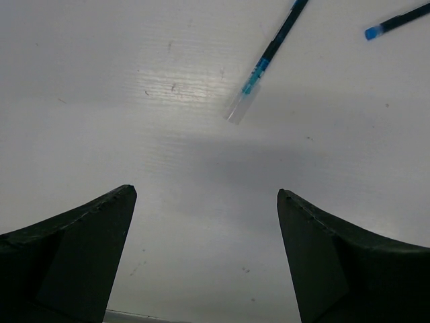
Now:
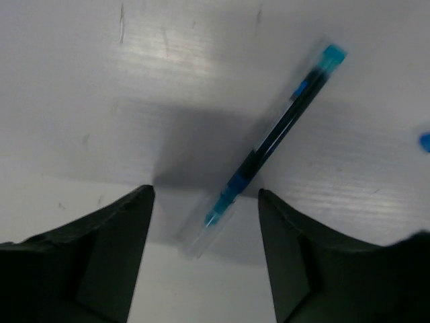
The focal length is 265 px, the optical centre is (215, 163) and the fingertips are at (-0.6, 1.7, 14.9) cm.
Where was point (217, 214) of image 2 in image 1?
[250, 85]
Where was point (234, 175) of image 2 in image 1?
[260, 59]
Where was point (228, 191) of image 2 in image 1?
[256, 69]
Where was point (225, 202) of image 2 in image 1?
[255, 77]
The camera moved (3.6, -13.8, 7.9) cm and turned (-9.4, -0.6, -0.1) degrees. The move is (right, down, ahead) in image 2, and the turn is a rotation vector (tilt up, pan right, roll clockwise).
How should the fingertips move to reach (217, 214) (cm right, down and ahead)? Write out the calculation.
Same point in image 1: (250, 85)
Lens distortion: small
With the camera's turn undone = (250, 85) rotated by (9.4, 0.6, 0.1) degrees = (255, 35)
Shift in y = 35 - 214 = -179 px
Pixels from centre = 35 - 163 = -128 px
Depth = (focal length * move down - pixels from centre * move ahead) / shift = (265 * (-13.8) - (-128) * 7.9) / (-179) = (-3657 - (-1011.2)) / (-179) = -2645.8 / (-179) = 14.8 cm
Right of the camera = (x - centre x) * depth / focal length = (217 - 215) * 14.8 / 265 = 0.1 cm
Down from the camera = (y - centre y) * depth / focal length = (214 - 163) * 14.8 / 265 = 2.8 cm
From the fingertips = (right, down, depth) - fingertips = (0.1, 2.8, 14.8) - (-0.6, 1.7, 14.9) = (0.7, 1.1, -0.1) cm
Between the fingers? yes
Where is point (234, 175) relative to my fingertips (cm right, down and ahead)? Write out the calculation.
Same point in image 1: (260, 59)
Lens distortion: small
With the camera's turn undone = (260, 59) rotated by (9.4, 0.6, 0.1) degrees = (267, 5)
Shift in y = 5 - 175 = -170 px
Pixels from centre = 5 - 163 = -158 px
Depth = (focal length * move down - pixels from centre * move ahead) / shift = (265 * (-13.8) - (-158) * 7.9) / (-170) = (-3657 - (-1248.2)) / (-170) = -2408.8 / (-170) = 14.2 cm
Right of the camera = (x - centre x) * depth / focal length = (234 - 215) * 14.2 / 265 = 1.0 cm
Down from the camera = (y - centre y) * depth / focal length = (175 - 163) * 14.2 / 265 = 0.6 cm
From the fingertips = (right, down, depth) - fingertips = (1.0, 0.6, 14.2) - (-0.6, 1.7, 14.9) = (1.6, -1.1, -0.7) cm
Between the fingers? maybe
